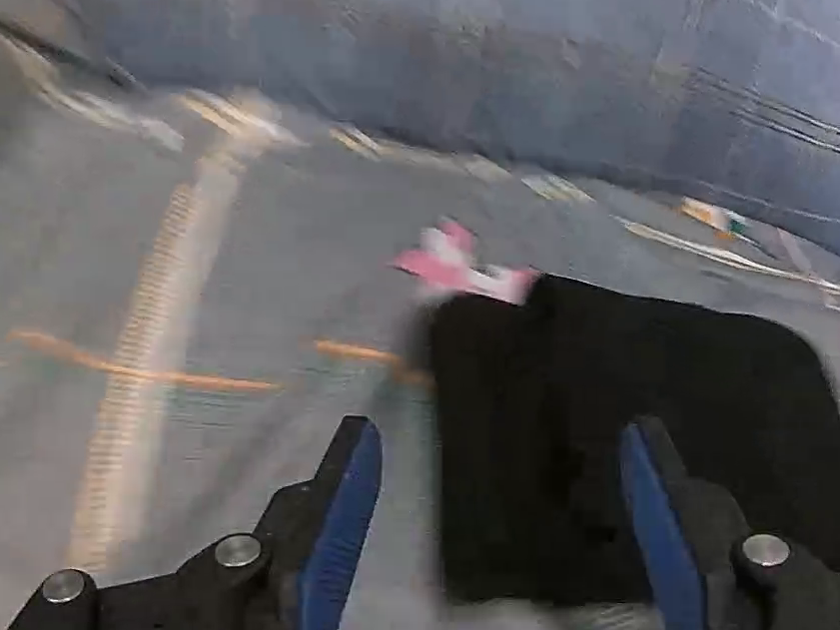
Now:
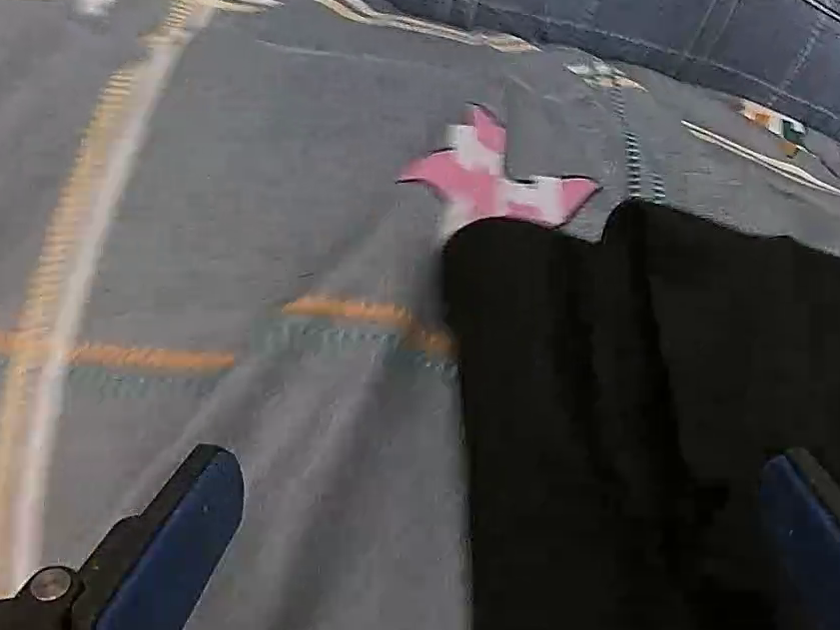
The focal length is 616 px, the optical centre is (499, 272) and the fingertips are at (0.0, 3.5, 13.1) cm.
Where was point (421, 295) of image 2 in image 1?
[408, 345]
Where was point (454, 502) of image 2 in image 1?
[429, 484]
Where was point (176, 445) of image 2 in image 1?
[236, 439]
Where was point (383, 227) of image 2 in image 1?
[380, 300]
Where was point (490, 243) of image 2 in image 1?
[457, 311]
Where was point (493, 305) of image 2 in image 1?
[458, 353]
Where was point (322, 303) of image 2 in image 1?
[337, 349]
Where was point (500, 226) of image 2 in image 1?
[465, 300]
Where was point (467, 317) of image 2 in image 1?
[440, 361]
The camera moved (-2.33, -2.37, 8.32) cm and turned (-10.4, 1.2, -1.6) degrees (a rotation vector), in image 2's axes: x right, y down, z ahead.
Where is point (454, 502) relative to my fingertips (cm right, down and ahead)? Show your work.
In image 1: (429, 484)
Lens distortion: small
With the camera's turn undone = (429, 484) rotated by (10.4, -1.2, 1.6) degrees = (415, 363)
Shift in y = 363 − 502 = -139 px
Pixels from centre = 363 − 272 = 91 px
Depth = (focal length × move down − pixels from centre × move ahead) ÷ shift = (616 × (-2.37) − 91 × 8.32) ÷ (-139) = (-1459.92 − 757.12) ÷ (-139) = -2217.04 ÷ (-139) = 15.9 cm
Right of the camera ≈ -1.2 cm
Down from the camera ≈ 6.3 cm
From the fingertips = (right, down, depth) − fingertips = (-1.2, 6.3, 15.9) − (0.0, 3.5, 13.1) = (-1.2, 2.8, 2.8) cm
Is that point where the fingertips would close? no
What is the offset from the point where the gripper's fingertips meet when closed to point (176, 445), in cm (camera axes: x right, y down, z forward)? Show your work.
In image 1: (236, 439)
Lens distortion: significant, but it mostly cancels in the depth
With the camera's turn undone = (236, 439) rotated by (10.4, -1.2, 1.6) degrees = (226, 317)
Shift in y = 317 − 445 = -128 px
Pixels from centre = 317 − 272 = 45 px
Depth = (focal length × move down − pixels from centre × move ahead) ÷ shift = (616 × (-2.37) − 45 × 8.32) ÷ (-128) = (-1459.92 − 374.4) ÷ (-128) = -1834.32 ÷ (-128) = 14.3 cm
Right of the camera ≈ -8.6 cm
Down from the camera ≈ 4.6 cm
From the fingertips = (right, down, depth) − fingertips = (-8.6, 4.6, 14.3) − (0.0, 3.5, 13.1) = (-8.6, 1.1, 1.2) cm
Is that point where the fingertips would close? no
